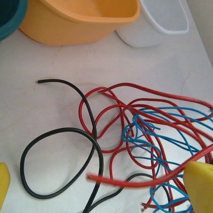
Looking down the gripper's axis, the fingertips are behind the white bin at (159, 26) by 20.0 cm.
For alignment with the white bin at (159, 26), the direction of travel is right.
